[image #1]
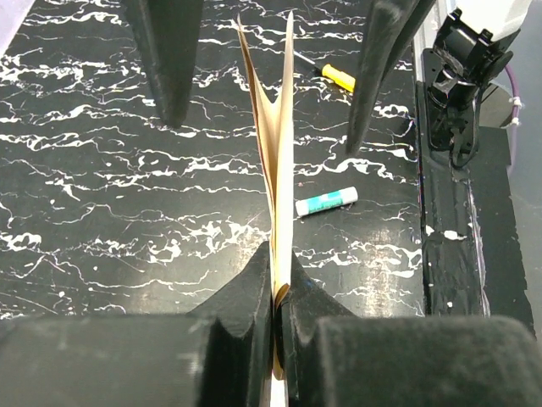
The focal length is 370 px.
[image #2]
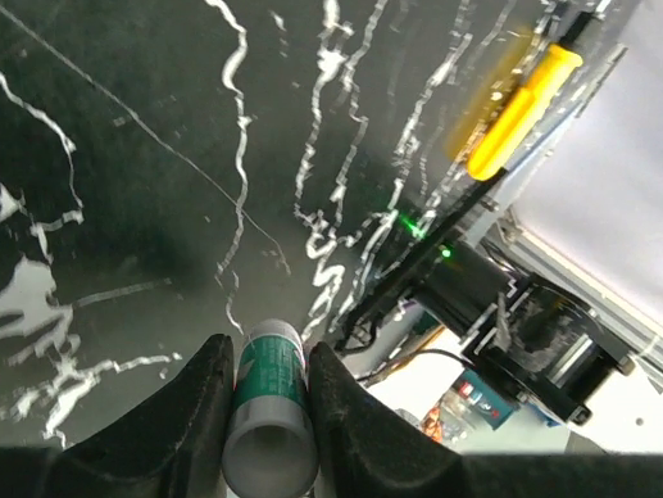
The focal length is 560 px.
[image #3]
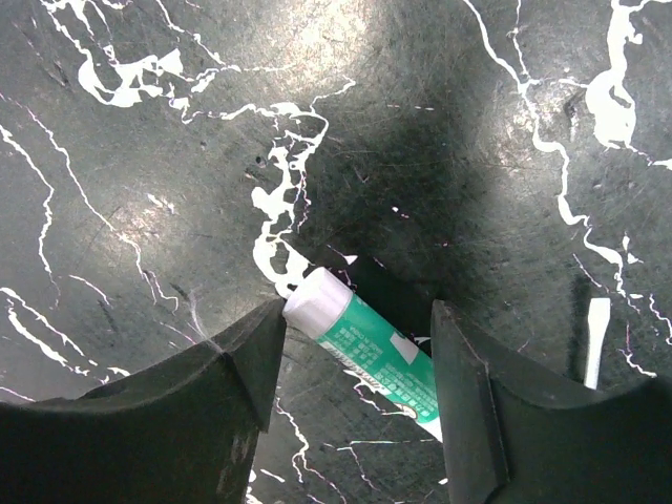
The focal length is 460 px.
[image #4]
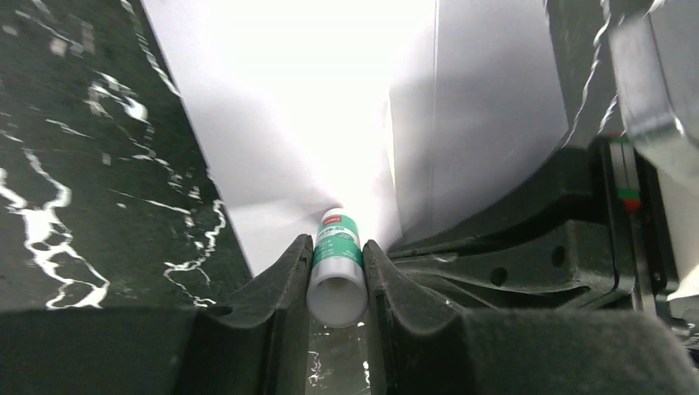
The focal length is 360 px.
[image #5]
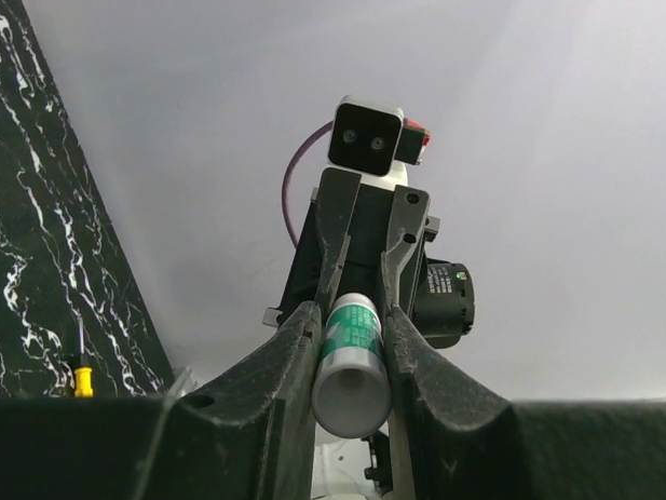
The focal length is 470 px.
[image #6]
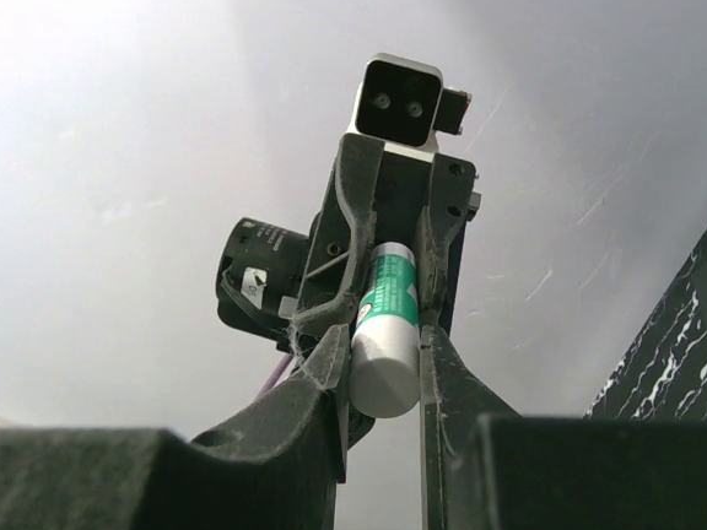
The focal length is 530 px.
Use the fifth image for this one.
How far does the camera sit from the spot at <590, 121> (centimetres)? From where the picture was taken, the spot at <590, 121> is about 68.2 cm away.
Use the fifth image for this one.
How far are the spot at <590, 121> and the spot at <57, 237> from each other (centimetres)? Taking depth into account, the spot at <590, 121> and the spot at <57, 237> are 77.5 cm apart.
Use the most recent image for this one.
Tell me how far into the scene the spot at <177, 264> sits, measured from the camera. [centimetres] In camera coordinates, the spot at <177, 264> has a depth of 76.9 cm.
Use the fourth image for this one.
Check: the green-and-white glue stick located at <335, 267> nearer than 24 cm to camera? Yes
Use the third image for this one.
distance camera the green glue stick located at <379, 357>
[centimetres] The scene depth at the green glue stick located at <379, 357> is 13.9 cm.
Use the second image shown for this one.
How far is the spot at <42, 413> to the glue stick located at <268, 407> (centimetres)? The glue stick located at <268, 407> lies at a distance from the spot at <42, 413> of about 6.6 cm.
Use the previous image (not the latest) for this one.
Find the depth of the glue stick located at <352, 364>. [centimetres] The z-distance from the camera to the glue stick located at <352, 364> is 11.0 cm.
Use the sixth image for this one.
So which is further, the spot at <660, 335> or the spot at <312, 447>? Of the spot at <660, 335> and the spot at <312, 447>, the one with the larger depth is the spot at <660, 335>.
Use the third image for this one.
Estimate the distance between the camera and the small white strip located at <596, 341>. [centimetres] The small white strip located at <596, 341> is at a depth of 14.6 cm.
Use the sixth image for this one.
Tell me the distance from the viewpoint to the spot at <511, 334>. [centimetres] From the lens, the spot at <511, 334> is about 75.6 cm away.
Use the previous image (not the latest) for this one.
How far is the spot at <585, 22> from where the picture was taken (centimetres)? By my estimate, the spot at <585, 22> is 64.4 cm from the camera.
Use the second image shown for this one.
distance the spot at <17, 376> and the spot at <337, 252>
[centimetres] Taking depth into account, the spot at <17, 376> and the spot at <337, 252> are 15.9 cm apart.
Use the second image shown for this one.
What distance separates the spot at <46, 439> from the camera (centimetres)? The z-distance from the camera to the spot at <46, 439> is 14.4 cm.
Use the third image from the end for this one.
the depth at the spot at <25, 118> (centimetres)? The camera is separated from the spot at <25, 118> by 12.2 cm.
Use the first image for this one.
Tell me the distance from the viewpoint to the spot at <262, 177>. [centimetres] Relative to the camera, the spot at <262, 177> sits at a depth of 51.9 cm.
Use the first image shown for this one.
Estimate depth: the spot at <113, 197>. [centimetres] The spot at <113, 197> appears at a camera distance of 51.5 cm.
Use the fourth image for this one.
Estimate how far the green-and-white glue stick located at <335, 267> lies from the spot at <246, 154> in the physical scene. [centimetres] Straight-line distance, the spot at <246, 154> to the green-and-white glue stick located at <335, 267>: 7.1 cm.
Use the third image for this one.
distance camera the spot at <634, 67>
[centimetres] The range from the camera to the spot at <634, 67> is 11.0 cm.
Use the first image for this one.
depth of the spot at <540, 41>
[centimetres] The camera's distance to the spot at <540, 41> comes out to 60.8 cm.
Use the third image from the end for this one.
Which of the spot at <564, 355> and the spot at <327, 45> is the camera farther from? Comparing the spot at <327, 45> and the spot at <564, 355>, the more distant object is the spot at <327, 45>.
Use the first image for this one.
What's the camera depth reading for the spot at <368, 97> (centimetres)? Along the camera's viewing axis, the spot at <368, 97> is 12.4 cm out.
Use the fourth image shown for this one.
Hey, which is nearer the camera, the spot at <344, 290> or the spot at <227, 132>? Checking the spot at <344, 290> against the spot at <227, 132>, the one with less depth is the spot at <344, 290>.
